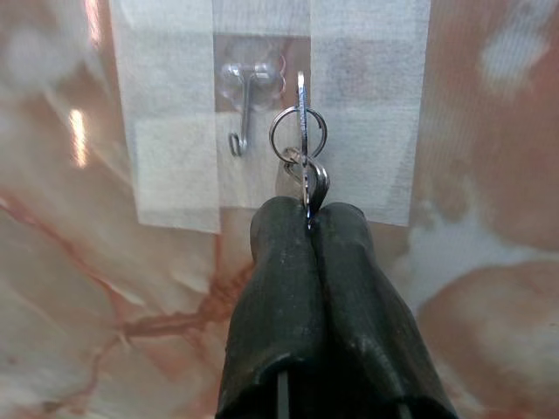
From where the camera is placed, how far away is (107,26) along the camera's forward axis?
11.0 centimetres

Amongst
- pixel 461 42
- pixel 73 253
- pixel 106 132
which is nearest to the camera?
pixel 461 42

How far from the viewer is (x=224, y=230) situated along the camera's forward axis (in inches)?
5.14

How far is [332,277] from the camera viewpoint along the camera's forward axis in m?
0.068

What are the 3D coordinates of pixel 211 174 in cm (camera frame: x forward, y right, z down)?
(12.3, -2.5, -1.2)

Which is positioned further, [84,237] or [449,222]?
[84,237]

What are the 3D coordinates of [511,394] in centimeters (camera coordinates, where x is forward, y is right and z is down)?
(14.1, 9.2, 7.5)

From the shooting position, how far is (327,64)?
105 mm

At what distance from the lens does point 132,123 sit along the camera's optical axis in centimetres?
12.0

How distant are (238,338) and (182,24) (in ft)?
0.306

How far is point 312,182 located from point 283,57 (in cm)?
3.9

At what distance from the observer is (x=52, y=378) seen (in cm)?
17.7

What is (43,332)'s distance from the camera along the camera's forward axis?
0.543 feet

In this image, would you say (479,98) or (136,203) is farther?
(136,203)

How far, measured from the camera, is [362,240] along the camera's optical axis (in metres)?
0.092

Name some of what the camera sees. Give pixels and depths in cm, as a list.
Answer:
- small metal hook (244, 115): 11.4 cm

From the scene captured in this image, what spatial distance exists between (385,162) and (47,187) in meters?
0.126

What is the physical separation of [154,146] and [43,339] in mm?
118
